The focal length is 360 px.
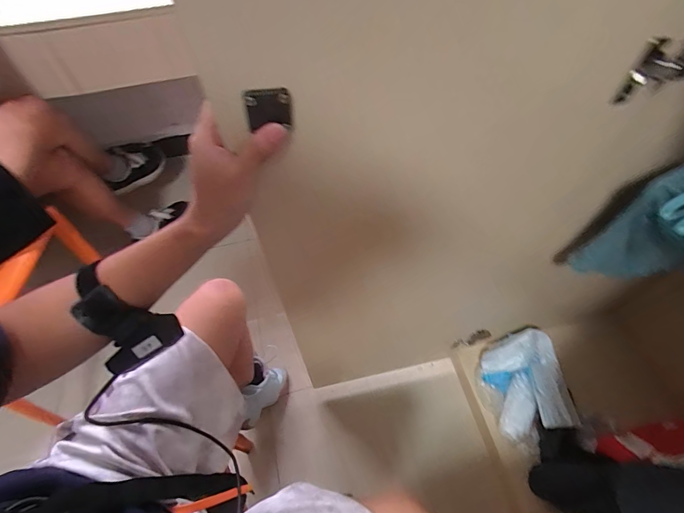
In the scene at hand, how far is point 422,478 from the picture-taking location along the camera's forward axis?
3.106 ft

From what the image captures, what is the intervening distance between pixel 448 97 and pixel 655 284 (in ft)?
2.802

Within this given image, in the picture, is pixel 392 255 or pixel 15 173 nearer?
pixel 392 255

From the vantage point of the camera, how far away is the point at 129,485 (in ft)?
1.389

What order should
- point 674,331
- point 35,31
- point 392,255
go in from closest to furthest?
1. point 392,255
2. point 35,31
3. point 674,331

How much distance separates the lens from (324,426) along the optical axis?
3.346ft

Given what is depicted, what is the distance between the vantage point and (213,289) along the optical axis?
57.1 cm

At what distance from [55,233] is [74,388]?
442mm

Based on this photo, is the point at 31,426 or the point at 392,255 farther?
the point at 31,426

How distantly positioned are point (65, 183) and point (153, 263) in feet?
2.652

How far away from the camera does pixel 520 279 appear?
819 millimetres

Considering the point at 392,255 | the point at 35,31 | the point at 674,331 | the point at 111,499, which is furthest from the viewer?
the point at 674,331

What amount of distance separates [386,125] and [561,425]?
82.2 centimetres

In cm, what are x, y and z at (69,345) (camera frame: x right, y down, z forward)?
(-25.9, 8.4, 33.9)

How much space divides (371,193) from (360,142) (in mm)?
91

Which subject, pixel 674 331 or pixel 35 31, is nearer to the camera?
pixel 35 31

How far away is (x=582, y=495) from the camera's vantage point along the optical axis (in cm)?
63.1

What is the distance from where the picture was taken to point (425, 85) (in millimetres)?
392

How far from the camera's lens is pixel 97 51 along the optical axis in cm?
86.7

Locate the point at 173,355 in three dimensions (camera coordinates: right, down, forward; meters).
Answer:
(-0.243, 0.142, 0.513)

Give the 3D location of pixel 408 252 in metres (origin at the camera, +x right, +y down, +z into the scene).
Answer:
(0.133, -0.007, 0.713)

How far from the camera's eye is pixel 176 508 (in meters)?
0.449

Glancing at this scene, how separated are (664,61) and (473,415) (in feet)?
2.729
